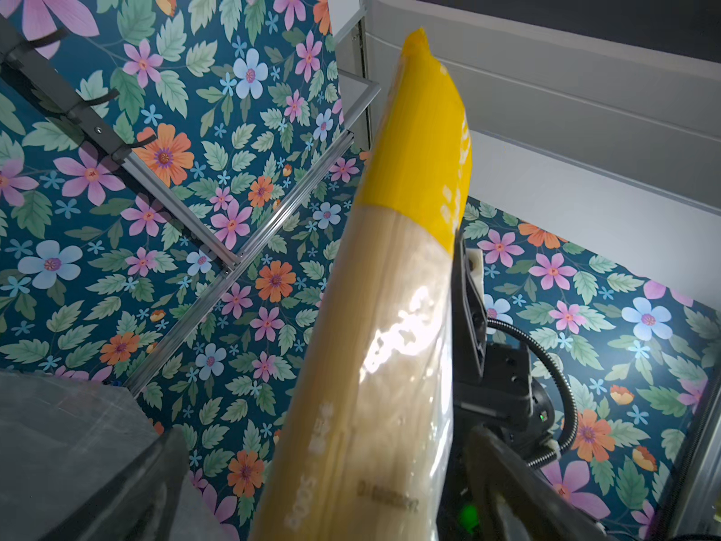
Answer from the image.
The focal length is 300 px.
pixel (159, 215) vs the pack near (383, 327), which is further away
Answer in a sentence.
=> Comparing how far pixel (159, 215) and the pack near (383, 327) are from the camera, the farther is pixel (159, 215).
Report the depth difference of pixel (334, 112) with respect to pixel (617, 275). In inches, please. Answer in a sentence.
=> Along the optical axis, pixel (334, 112) is offset behind pixel (617, 275) by 5.7 inches.
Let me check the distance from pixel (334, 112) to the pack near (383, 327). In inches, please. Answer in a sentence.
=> Taking depth into account, pixel (334, 112) and the pack near (383, 327) are 36.0 inches apart.
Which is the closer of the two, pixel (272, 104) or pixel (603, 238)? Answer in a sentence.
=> Comparing pixel (272, 104) with pixel (603, 238), the nearer to the camera is pixel (272, 104).
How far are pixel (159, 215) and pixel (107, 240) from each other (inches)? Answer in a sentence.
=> The vector from pixel (159, 215) to pixel (107, 240) has a length of 4.1 inches.
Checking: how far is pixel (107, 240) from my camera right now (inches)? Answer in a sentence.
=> Pixel (107, 240) lies at roughly 21.0 inches from the camera.
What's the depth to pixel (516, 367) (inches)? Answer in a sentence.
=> Judging by eye, pixel (516, 367) is 8.0 inches from the camera.
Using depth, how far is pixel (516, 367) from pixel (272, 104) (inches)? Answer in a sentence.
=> Between pixel (516, 367) and pixel (272, 104), the distance is 28.2 inches.
